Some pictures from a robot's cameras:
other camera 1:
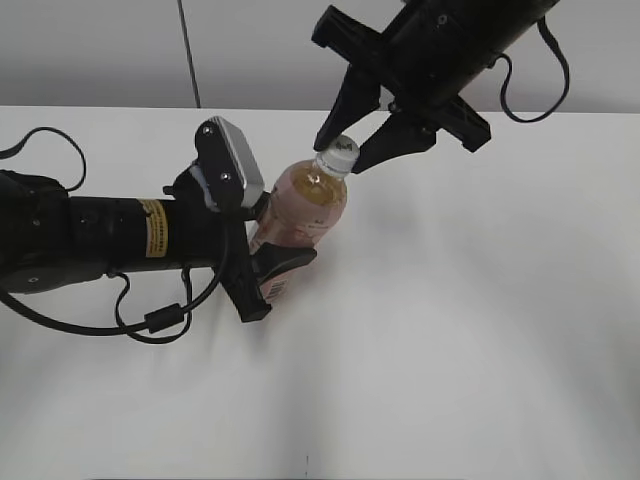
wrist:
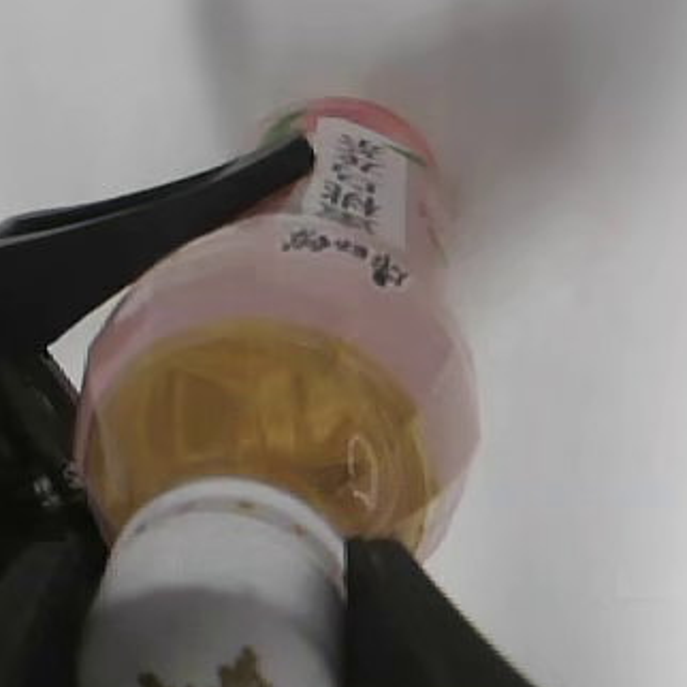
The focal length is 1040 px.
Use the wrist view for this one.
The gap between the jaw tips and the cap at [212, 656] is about 1.1 centimeters.
